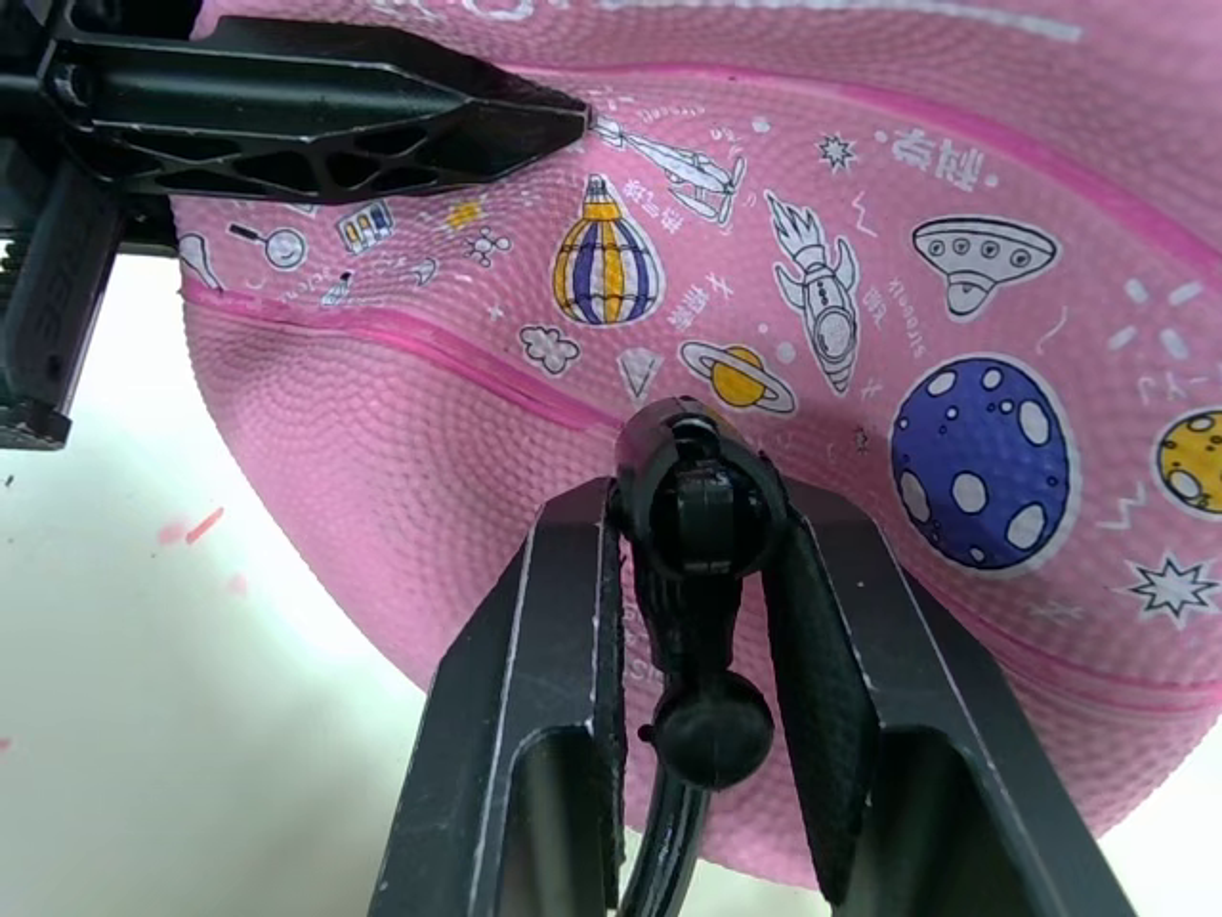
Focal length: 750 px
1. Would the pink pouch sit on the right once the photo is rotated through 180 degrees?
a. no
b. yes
a. no
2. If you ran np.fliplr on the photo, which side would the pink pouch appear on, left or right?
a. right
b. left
b. left
